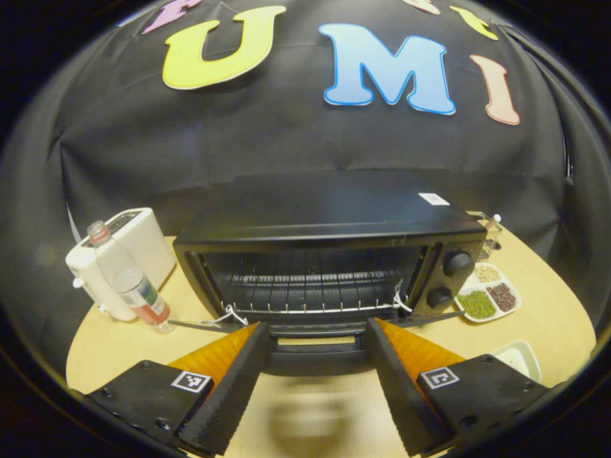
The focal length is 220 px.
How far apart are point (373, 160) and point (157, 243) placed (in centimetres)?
54.5

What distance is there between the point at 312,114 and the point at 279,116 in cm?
7.5

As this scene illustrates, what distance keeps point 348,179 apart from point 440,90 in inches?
16.67

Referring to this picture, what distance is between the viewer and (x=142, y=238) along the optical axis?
1.152ft

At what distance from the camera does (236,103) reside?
40.2 cm

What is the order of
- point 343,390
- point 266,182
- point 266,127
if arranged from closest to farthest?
point 343,390, point 266,182, point 266,127

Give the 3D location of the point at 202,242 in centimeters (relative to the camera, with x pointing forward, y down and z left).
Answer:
(19.6, 1.5, 10.1)

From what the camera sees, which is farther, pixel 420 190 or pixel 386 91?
pixel 386 91

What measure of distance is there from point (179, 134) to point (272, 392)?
609 mm

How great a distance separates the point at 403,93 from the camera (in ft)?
1.28

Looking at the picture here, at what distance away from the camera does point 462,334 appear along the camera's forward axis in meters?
0.23

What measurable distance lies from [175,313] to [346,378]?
1.013 ft

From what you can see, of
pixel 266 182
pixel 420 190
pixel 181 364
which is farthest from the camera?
pixel 266 182

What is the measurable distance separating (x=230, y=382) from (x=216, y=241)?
0.493 feet

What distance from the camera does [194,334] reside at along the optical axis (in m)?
0.28

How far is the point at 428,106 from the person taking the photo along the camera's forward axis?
403mm

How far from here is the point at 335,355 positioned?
0.13 m

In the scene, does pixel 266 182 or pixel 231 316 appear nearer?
pixel 231 316

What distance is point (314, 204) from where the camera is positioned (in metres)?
0.25

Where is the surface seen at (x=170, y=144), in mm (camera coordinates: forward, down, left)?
(438, -242, 343)

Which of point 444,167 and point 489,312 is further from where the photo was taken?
point 444,167

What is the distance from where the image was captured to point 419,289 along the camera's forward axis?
23.7 cm

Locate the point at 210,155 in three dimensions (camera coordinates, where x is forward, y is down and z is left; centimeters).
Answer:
(46.6, -20.1, 23.1)
